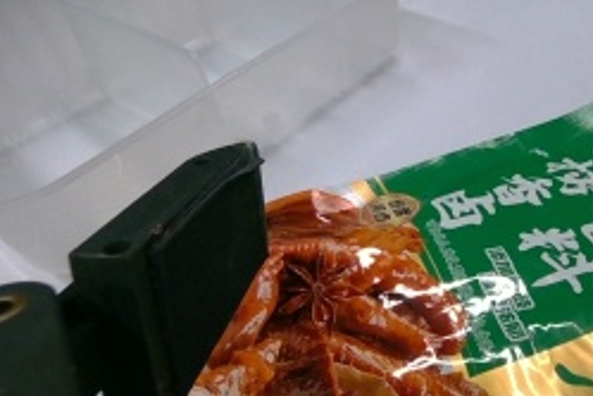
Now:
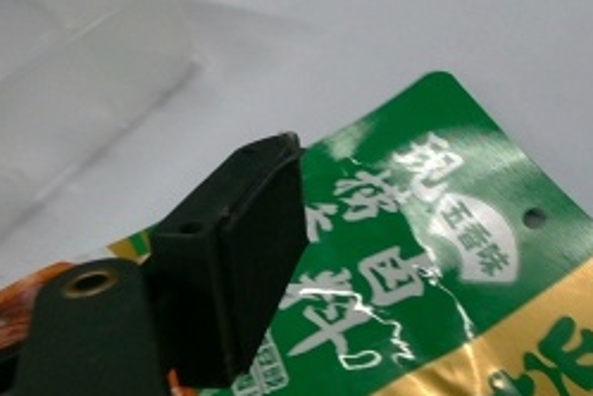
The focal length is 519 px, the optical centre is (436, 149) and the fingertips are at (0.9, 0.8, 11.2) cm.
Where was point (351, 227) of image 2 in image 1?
[567, 199]
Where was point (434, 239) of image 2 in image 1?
out of view
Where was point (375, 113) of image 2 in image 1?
[574, 114]
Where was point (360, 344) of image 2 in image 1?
[592, 287]
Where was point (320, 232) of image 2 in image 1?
[541, 198]
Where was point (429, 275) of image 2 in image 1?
out of view
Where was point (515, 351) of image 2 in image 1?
out of view
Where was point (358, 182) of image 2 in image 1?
[565, 166]
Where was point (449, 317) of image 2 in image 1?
out of view
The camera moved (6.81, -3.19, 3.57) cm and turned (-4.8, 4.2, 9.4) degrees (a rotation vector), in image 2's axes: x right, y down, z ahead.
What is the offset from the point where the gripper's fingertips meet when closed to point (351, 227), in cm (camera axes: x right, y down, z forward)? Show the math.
Same point in image 1: (567, 199)
Lens distortion: small
Corrected for the turn = (567, 199) rotated by (4.8, -4.2, -9.4) degrees = (530, 137)
Parallax in x = 530 − 351 = 179 px
Pixels from centre = 530 − 436 = 94 px
Depth = (focal length × move right − pixels from centre × move ahead) ÷ parallax = (519 × 6.81 − 94 × 3.57) ÷ 179 = (3534.39 − 335.58) ÷ 179 = 3198.81 ÷ 179 = 17.9 cm
Right of the camera = (x − centre x) × depth ÷ focal length = (351 − 436) × 17.9 ÷ 519 = -2.9 cm
Down from the camera = (y − centre y) × depth ÷ focal length = (227 − 149) × 17.9 ÷ 519 = 2.7 cm
Offset = (right, down, depth) − fingertips = (-2.9, 2.7, 17.9) − (0.9, 0.8, 11.2) = (-3.8, 1.9, 6.7) cm
Between the fingers? no
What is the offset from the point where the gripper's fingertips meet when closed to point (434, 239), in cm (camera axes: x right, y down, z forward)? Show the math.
Same point in image 1: out of view, so can't triangulate
Estimated depth ≈ 17.2 cm
Right of the camera = (x − centre x) × depth ÷ focal length = (434 − 436) × 17.2 ÷ 519 = -0.1 cm
Down from the camera = (y − centre y) × depth ÷ focal length = (239 − 149) × 17.2 ÷ 519 = 3.0 cm
Offset = (right, down, depth) − fingertips = (-0.1, 3.0, 17.2) − (0.9, 0.8, 11.2) = (-1.0, 2.2, 6.0) cm
Between the fingers? no
